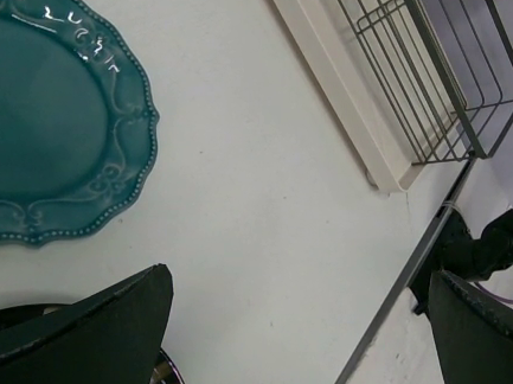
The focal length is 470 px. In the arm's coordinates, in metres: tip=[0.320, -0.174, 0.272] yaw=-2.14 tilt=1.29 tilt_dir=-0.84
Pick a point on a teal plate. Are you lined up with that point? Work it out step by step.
Teal plate: pixel (49, 115)
Going straight down, the gripper lands at: (60, 322)
Offset right in the image ~ -0.036 m
Offset up in the image ~ 0.149 m
Image right, in the arm's axes = (cos(yaw), sin(yaw)) = (cos(-2.14), sin(-2.14)) = (-0.539, -0.842)
Image up, in the arm's axes = (-sin(yaw), cos(yaw)) = (0.842, -0.539)
Move = offset right * image right + offset up * image up = -0.036 * (-0.539, -0.842) + 0.149 * (0.842, -0.539) = (0.145, -0.050) m
Target = tip + move = (0.320, -0.174) + (0.145, -0.050) = (0.465, -0.224) m
Distance to move = sqrt(0.145**2 + (-0.050)**2) = 0.153 m
Lined up (within 0.02 m)? 0.153 >= 0.02, so no
